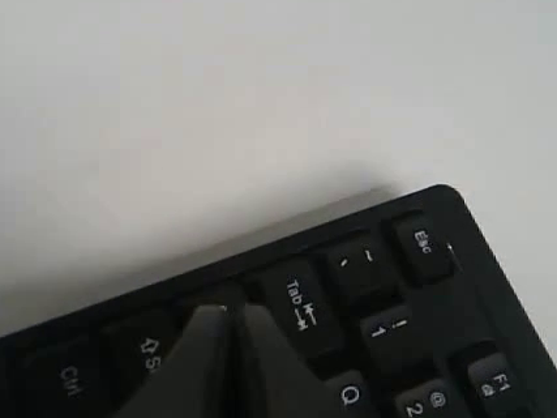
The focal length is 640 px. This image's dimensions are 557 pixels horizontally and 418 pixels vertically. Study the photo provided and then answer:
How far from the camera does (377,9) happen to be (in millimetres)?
225

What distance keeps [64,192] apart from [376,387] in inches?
3.79

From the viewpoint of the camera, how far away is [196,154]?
188 mm

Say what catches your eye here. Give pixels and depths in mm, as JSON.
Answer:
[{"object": "keyboard", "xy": [381, 337], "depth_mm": 161}]

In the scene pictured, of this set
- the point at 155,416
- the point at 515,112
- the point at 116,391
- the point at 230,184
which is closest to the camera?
the point at 155,416

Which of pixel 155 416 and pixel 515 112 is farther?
pixel 515 112

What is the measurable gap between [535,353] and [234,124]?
0.103 metres

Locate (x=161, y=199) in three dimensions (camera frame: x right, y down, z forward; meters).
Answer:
(-0.033, -0.003, 0.180)

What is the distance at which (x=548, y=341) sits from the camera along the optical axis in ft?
0.634

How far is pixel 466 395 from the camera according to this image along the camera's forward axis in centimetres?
16.1

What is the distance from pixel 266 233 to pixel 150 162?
3.9 centimetres

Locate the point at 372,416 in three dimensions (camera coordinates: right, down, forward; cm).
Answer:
(2.2, 4.8, 15.3)

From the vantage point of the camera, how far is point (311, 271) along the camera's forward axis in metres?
0.164

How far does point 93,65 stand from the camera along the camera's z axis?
0.191m

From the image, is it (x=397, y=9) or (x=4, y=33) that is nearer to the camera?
(x=4, y=33)

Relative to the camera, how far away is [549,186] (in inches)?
8.42

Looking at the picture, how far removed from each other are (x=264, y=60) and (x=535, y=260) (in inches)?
4.06

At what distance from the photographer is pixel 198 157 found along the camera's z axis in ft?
0.617
